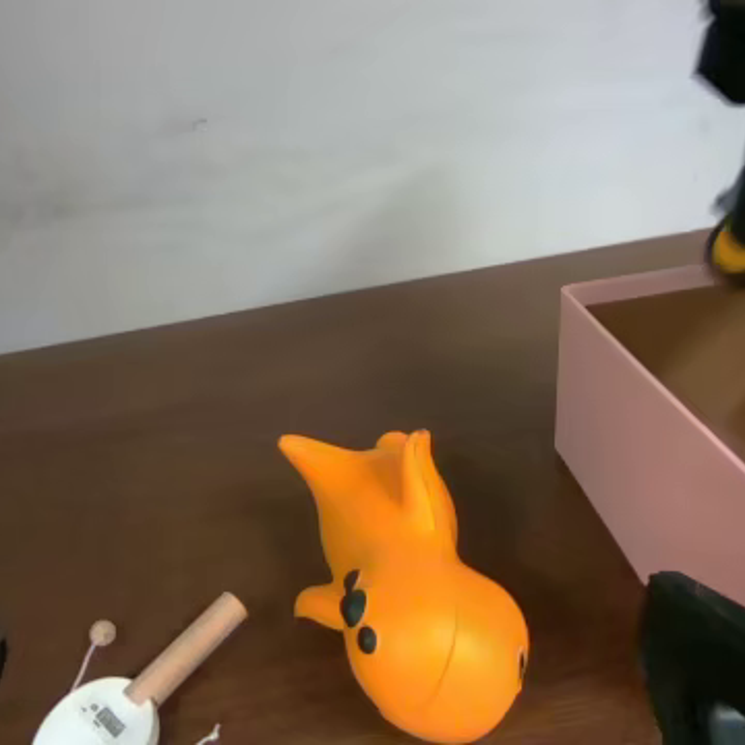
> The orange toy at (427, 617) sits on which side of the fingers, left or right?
right
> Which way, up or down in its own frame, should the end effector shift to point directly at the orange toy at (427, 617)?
down
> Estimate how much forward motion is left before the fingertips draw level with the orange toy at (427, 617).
94mm
